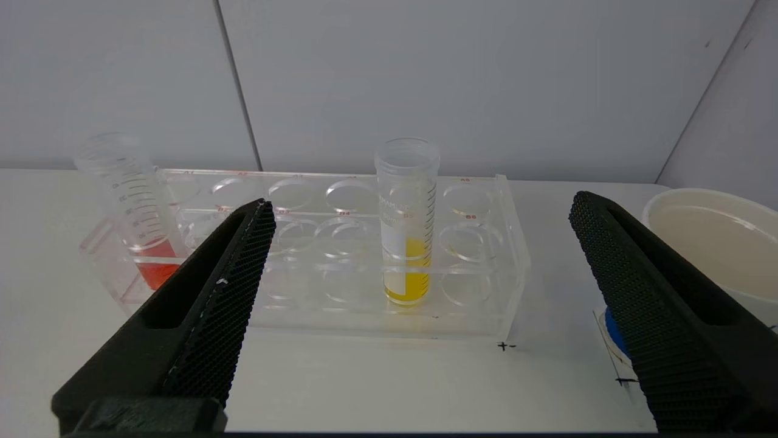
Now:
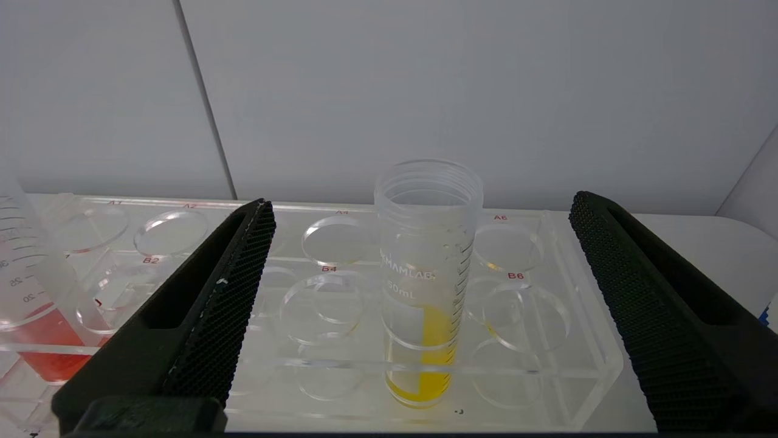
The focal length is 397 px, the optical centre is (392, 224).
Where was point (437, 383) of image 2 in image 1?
[418, 287]
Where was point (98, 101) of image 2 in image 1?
[154, 95]
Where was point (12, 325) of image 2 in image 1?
[139, 248]
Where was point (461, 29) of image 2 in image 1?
[441, 36]
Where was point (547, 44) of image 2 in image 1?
[510, 47]
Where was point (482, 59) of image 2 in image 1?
[459, 59]
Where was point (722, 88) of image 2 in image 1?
[649, 80]
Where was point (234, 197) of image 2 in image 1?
[261, 172]
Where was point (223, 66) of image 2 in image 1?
[255, 66]
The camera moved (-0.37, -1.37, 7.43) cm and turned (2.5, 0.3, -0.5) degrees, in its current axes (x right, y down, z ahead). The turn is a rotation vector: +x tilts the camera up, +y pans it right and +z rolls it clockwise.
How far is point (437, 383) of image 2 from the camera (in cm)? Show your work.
Match in image 1: (418, 287)
Lens distortion: small
Corrected for the turn = (418, 287) rotated by (-2.5, -0.3, 0.5) degrees = (415, 305)
Parallax in y = 305 − 383 = -78 px
Pixels from centre = 305 − 224 = 81 px
Depth = (focal length × move down − pixels from centre × move ahead) ÷ parallax = (397 × (-1.37) − 81 × 7.43) ÷ (-78) = (-543.89 − 601.83) ÷ (-78) = -1145.72 ÷ (-78) = 14.7 cm
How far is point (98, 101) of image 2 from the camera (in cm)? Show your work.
Match in image 1: (154, 95)
Lens distortion: small
Corrected for the turn = (154, 95) rotated by (-2.5, -0.3, 0.5) degrees = (155, 111)
Parallax in x = 155 − 98 = 57 px
Pixels from centre = 155 − 392 = -237 px
Depth = (focal length × move right − pixels from centre × move ahead) ÷ parallax = (397 × (-0.37) − (-237) × 7.43) ÷ 57 = (-146.89 − (-1760.91)) ÷ 57 = 1614.02 ÷ 57 = 28.3 cm
